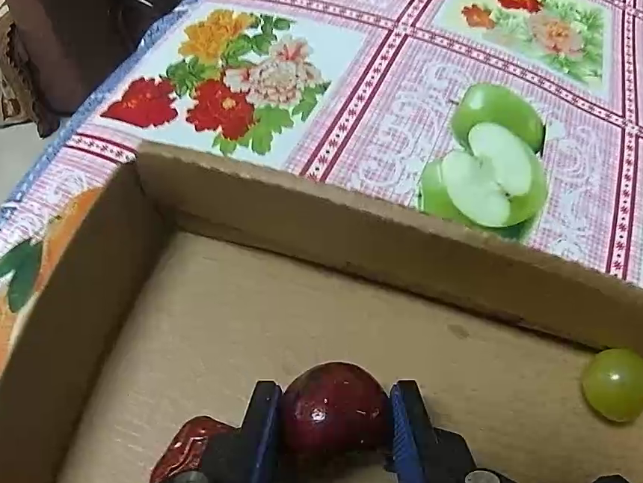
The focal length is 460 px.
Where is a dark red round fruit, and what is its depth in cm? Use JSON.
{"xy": [334, 411], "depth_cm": 10.4}
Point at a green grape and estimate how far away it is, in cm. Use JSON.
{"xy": [617, 380], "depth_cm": 11.8}
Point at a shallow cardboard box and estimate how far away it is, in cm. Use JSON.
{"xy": [209, 275], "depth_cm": 14.9}
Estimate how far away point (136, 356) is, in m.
0.136
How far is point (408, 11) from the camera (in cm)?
21.0
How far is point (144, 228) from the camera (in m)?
0.143
